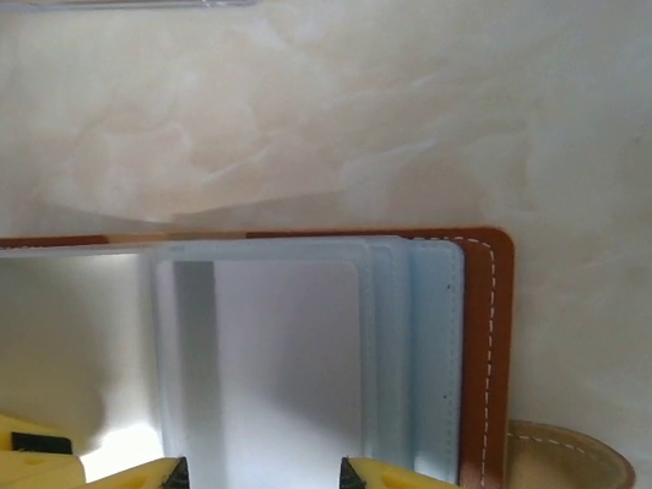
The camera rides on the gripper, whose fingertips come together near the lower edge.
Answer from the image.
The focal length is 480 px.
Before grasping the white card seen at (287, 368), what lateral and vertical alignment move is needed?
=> Right by 0.5 cm, up by 1.0 cm.
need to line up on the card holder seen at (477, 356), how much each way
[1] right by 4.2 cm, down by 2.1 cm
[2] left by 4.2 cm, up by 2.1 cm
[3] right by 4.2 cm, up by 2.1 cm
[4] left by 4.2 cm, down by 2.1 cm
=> 3
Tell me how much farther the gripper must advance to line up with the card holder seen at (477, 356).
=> 1.2 cm.
